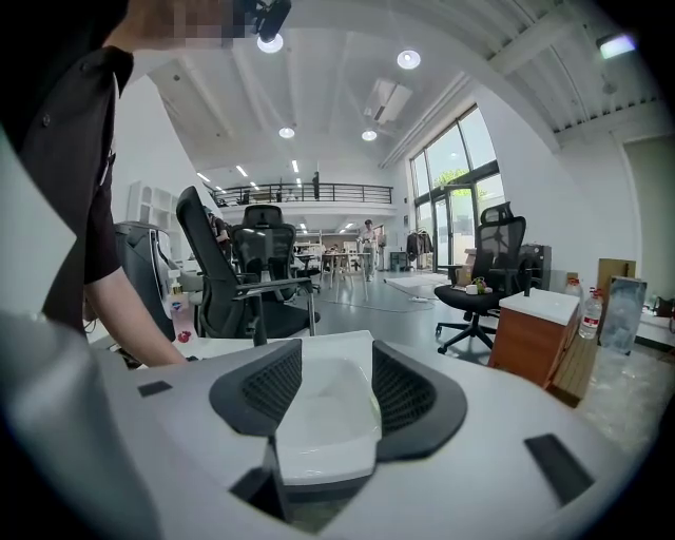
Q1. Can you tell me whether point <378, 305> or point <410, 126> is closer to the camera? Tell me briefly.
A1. Point <378, 305>, by the look of it.

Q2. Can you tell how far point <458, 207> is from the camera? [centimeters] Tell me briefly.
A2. Looks like 346 cm.

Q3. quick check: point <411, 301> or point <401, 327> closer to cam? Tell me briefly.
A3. That would be point <401, 327>.

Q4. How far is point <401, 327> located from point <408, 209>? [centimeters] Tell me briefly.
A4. Looks like 501 cm.

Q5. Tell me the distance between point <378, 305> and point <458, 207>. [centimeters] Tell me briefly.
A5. 352 cm

